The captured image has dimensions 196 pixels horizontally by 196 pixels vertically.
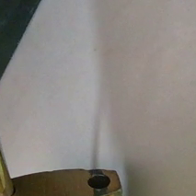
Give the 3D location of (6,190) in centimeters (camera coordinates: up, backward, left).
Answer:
(-2.1, -7.9, 2.0)

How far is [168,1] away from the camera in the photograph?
0.078 m

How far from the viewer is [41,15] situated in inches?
3.95

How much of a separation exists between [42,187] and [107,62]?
0.111 ft

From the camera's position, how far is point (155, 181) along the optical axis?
88 mm

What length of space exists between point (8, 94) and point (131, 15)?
5.2cm

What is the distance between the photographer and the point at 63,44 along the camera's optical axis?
0.320 feet

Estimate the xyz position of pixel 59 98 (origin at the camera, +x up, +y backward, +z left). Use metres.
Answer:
(0.000, -0.102, 0.011)

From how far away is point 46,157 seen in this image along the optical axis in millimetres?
110

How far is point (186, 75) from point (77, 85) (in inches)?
1.20

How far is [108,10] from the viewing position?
8.7cm

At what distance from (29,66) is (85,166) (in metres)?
0.034

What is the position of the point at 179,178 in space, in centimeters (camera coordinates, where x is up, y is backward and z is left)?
(-1.8, -8.4, -1.8)

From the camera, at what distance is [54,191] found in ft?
0.263

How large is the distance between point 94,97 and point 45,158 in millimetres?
29

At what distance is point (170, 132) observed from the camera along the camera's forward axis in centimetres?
8.3

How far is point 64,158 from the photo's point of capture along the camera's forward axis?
0.105m

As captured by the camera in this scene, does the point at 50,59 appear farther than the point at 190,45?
Yes

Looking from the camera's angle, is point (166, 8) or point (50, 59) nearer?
point (166, 8)
